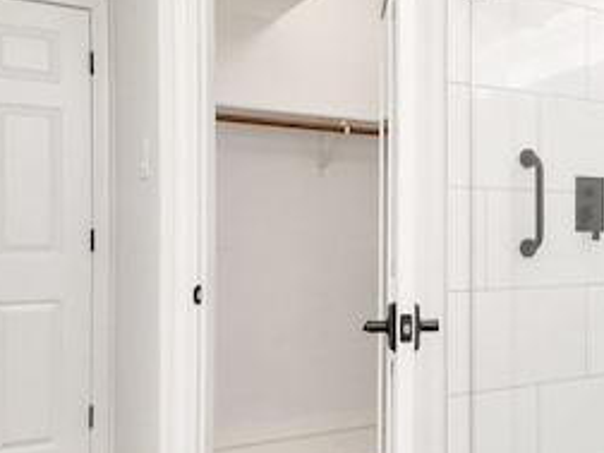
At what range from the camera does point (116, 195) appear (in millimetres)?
3224

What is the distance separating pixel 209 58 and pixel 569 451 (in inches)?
62.4

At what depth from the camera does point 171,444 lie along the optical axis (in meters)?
2.28

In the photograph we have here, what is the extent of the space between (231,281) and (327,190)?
622mm

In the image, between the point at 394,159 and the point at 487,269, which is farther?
the point at 487,269

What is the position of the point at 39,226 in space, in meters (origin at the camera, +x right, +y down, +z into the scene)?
(-1.02, 0.00, 3.22)

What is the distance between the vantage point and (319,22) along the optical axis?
11.8 feet

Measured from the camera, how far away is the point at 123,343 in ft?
10.0

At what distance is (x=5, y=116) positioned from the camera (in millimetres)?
3181

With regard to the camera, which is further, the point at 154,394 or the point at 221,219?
the point at 221,219

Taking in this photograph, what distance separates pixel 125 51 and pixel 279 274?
1.18 m

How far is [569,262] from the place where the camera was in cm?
200

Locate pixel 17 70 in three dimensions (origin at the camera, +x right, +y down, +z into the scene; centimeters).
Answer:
(-109, -62, 320)

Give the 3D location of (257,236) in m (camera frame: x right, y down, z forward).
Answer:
(-0.18, 0.04, 3.50)

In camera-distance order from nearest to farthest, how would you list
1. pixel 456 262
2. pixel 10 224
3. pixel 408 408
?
pixel 408 408
pixel 456 262
pixel 10 224

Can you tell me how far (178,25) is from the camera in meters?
2.27

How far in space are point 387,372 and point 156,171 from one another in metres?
0.99

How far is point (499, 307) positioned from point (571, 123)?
0.57 m

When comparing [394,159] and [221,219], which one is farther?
[221,219]

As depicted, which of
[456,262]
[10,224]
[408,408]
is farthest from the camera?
[10,224]

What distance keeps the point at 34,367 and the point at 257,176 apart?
3.95 feet

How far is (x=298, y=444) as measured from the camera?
349cm

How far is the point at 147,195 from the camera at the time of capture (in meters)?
2.51
